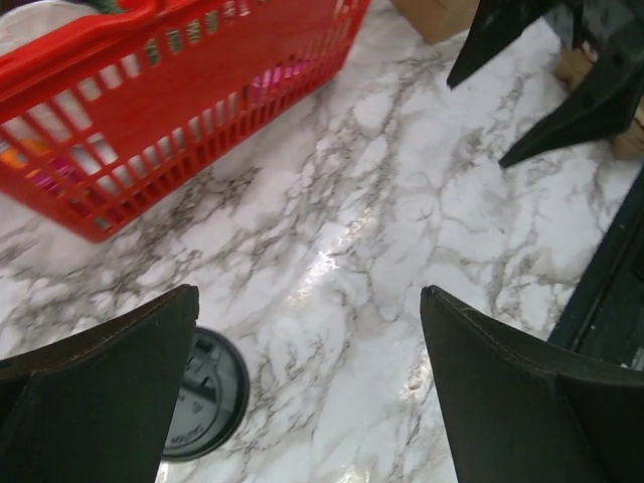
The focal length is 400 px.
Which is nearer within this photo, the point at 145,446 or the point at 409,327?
the point at 145,446

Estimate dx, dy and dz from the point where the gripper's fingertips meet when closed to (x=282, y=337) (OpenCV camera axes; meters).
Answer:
(-0.037, 0.074, 0.250)

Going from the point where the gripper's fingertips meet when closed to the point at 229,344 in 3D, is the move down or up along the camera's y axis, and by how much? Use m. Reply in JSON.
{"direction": "down", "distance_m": 0.052}

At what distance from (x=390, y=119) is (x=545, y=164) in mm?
220

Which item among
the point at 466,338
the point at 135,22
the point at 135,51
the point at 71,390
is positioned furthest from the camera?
the point at 135,51

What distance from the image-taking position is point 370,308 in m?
0.42

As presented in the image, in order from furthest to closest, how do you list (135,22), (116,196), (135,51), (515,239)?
(515,239) → (116,196) → (135,51) → (135,22)

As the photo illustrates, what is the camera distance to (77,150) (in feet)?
0.96

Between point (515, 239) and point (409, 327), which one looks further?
point (515, 239)

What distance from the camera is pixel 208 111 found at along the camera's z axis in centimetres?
36.2

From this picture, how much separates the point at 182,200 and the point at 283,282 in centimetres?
14.5

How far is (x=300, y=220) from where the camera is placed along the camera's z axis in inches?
17.64

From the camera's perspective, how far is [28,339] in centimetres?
36.5

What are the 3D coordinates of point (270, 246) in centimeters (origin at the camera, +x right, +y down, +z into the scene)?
(-6.0, 0.0, 43.2)

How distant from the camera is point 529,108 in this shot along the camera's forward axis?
562 millimetres

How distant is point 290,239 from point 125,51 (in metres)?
0.25

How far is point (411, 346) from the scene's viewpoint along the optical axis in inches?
16.32

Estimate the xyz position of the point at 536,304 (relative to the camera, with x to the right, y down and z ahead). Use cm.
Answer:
(24.5, 6.7, 45.3)

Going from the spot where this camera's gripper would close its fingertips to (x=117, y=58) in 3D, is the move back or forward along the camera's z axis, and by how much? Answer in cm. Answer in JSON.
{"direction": "forward", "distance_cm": 8.0}

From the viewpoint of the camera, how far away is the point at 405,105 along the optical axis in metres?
0.53

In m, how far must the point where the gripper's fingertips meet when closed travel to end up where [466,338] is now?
0.06

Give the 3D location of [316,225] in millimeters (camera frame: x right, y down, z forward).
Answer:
(-9, -23, 449)

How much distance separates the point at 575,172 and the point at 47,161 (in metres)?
0.59

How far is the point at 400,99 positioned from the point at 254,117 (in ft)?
0.70

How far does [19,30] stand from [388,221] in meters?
0.36

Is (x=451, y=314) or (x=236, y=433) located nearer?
(x=451, y=314)

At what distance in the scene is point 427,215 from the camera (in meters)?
0.47
